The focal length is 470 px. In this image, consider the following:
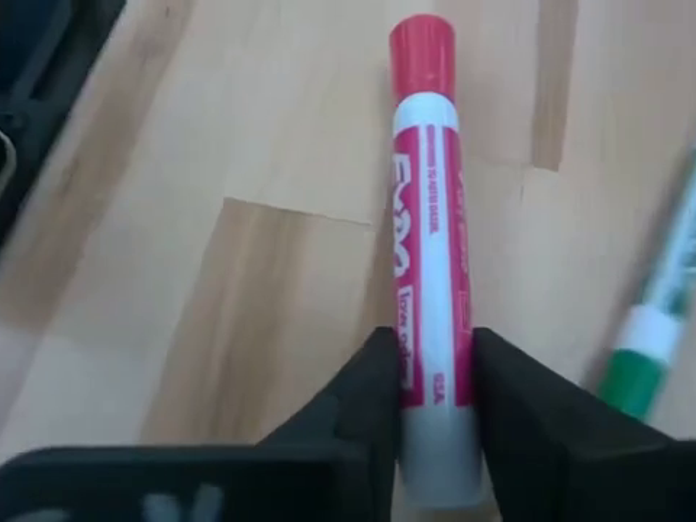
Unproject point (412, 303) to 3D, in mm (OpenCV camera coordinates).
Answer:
(13, 9, 95)

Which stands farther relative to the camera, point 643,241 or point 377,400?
point 643,241

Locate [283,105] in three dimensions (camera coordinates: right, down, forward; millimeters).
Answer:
(-18, -44, 134)

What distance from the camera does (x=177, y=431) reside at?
10.9cm

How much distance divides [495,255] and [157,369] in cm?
8.5

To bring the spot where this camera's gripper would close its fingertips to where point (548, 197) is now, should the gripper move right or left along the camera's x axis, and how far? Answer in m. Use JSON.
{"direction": "right", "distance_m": 0.031}

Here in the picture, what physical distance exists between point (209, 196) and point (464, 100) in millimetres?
74

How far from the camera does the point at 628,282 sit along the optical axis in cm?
10.8

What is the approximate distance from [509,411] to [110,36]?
0.502ft

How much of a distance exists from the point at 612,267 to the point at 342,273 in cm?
6.6

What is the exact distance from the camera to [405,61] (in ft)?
0.374

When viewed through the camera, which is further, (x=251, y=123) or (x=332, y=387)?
(x=251, y=123)

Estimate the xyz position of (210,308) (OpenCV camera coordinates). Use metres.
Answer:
(-0.033, 0.011, 0.117)

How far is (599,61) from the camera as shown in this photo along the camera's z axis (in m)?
0.129

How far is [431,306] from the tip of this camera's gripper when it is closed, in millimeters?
18

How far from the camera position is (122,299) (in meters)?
0.120

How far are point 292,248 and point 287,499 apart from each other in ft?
0.283

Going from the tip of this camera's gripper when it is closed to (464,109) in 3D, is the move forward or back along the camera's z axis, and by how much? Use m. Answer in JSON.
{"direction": "forward", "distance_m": 0.020}

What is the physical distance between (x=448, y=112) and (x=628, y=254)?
5.6 cm

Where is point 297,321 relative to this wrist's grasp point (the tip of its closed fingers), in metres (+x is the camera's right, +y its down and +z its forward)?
(-0.032, -0.005, 0.006)

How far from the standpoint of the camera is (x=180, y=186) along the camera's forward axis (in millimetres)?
129

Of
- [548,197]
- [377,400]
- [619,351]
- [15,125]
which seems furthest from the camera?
[15,125]

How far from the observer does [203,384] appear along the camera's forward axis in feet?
0.365

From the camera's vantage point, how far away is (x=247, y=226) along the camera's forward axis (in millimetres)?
123

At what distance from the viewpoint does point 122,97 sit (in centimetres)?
14.0

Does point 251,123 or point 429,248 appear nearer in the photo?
point 429,248

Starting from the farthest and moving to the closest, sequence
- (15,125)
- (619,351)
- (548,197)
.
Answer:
(15,125) > (548,197) > (619,351)
